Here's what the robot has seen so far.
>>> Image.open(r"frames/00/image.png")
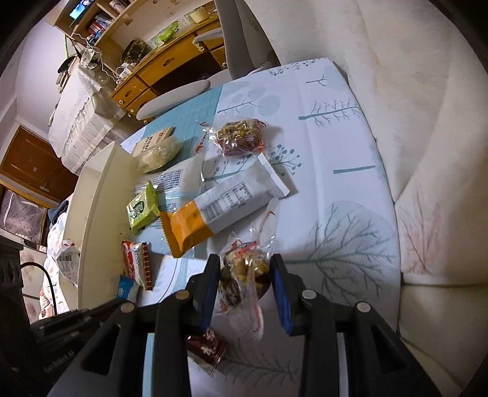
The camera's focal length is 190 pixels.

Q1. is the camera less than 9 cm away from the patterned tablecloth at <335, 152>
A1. Nope

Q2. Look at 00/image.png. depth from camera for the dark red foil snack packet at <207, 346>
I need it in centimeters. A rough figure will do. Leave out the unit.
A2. 15

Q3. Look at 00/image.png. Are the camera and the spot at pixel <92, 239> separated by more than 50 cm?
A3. Nope

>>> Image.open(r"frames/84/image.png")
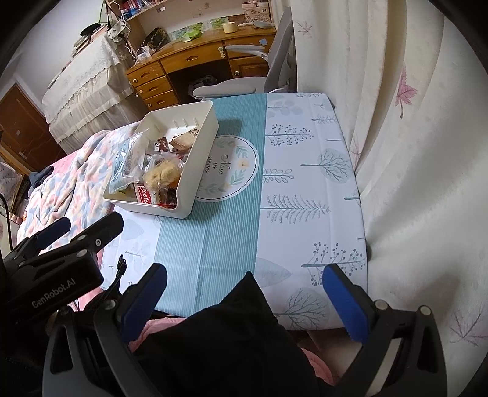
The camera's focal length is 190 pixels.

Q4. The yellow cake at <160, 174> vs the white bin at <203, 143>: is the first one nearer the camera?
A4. Yep

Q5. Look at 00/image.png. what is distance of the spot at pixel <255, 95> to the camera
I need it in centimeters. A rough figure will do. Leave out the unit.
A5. 25

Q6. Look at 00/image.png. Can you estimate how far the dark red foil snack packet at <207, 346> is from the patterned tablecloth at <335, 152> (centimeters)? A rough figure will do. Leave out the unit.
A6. 23

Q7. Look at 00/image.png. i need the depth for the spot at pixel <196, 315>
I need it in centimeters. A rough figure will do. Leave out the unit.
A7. 7

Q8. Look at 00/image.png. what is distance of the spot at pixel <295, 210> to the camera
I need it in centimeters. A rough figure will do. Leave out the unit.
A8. 17

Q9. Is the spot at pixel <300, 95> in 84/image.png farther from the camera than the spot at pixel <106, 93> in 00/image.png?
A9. Nope

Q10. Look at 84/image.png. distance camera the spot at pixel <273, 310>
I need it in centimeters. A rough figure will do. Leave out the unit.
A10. 30

